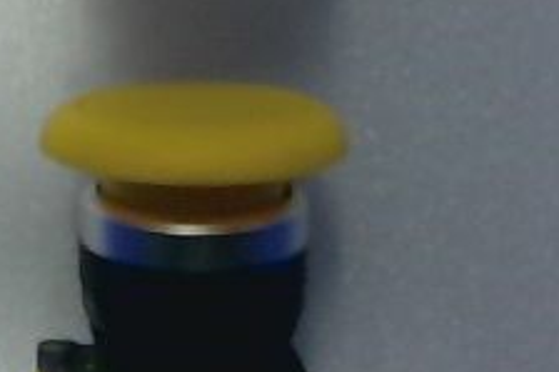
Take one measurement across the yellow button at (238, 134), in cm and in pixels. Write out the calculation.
Real span ≈ 4.2 cm
Edge pixels: (43, 134), (345, 134)
Span in the image = 345 - 43 = 302 px
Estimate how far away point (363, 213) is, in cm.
17.0
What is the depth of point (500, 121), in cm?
16.8
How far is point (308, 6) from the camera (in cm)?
16.7
